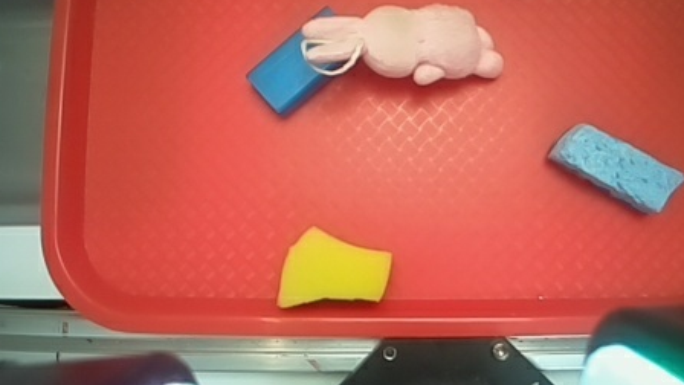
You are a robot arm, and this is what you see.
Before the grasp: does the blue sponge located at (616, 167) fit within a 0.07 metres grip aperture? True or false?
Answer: true
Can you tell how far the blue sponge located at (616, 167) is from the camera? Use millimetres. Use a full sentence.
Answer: The distance from the camera to the blue sponge located at (616, 167) is 272 millimetres.
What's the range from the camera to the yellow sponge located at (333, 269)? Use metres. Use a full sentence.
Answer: The range from the camera to the yellow sponge located at (333, 269) is 0.262 metres.
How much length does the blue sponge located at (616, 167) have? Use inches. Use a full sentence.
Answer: Lengthwise, the blue sponge located at (616, 167) comes in at around 2.8 inches.
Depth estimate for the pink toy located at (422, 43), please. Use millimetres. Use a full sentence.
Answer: In this image, the depth of the pink toy located at (422, 43) is roughly 257 millimetres.
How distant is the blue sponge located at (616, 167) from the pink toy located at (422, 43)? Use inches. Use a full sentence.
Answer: In the real scene, the pink toy located at (422, 43) and the blue sponge located at (616, 167) are separated by 4.9 inches, point to point.
